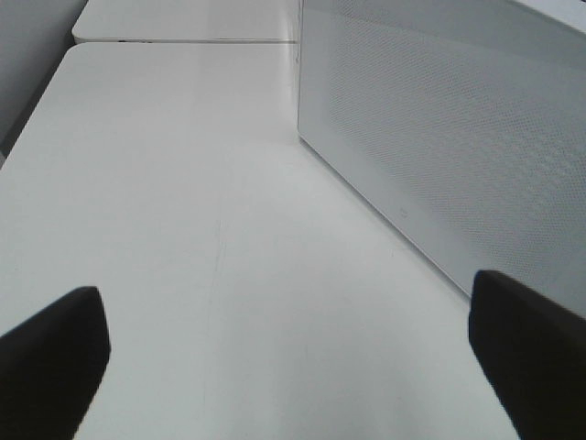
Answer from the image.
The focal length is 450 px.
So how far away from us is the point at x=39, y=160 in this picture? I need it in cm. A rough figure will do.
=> 52 cm
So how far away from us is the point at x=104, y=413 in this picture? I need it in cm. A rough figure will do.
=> 33 cm
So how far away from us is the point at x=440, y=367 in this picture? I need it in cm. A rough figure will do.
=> 36 cm
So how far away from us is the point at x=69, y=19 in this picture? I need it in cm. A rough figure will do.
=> 73 cm
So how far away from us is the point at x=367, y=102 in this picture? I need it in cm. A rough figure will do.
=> 40 cm
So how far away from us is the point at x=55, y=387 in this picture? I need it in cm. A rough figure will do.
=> 10 cm
